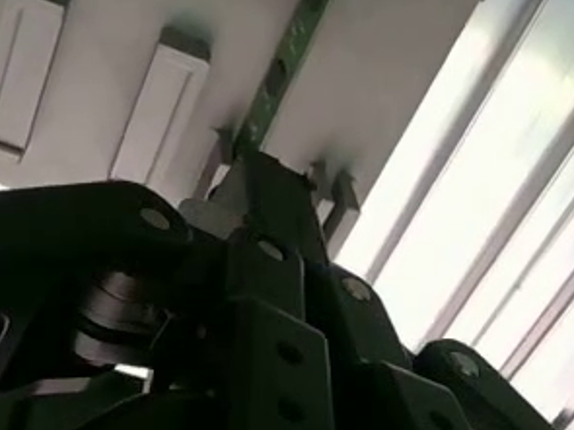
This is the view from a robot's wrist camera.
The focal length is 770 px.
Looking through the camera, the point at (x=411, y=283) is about 12.5 inches away.
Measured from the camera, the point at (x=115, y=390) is 4.3 inches away.
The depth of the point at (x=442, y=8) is 9.9 inches.
